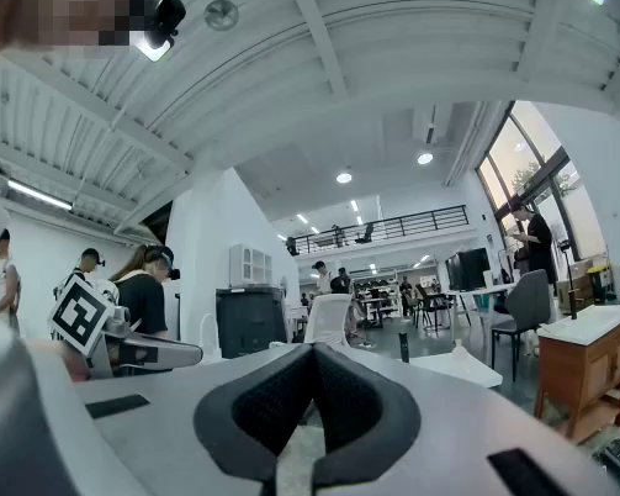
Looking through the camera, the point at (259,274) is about 11.4 feet away.
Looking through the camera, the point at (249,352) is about 4.8 feet away.
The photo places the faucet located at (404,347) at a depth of 2.8 feet.
